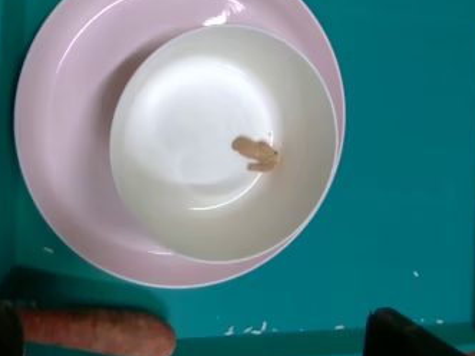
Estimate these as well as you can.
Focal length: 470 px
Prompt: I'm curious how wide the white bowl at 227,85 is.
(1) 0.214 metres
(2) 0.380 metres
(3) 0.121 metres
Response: (3) 0.121 metres

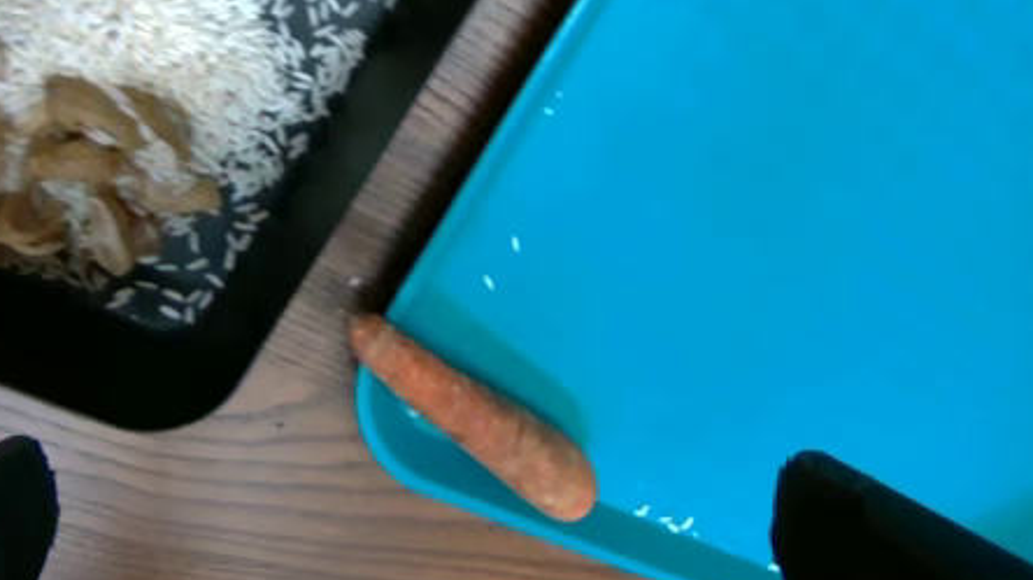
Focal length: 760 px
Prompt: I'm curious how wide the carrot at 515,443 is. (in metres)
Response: 0.018 metres

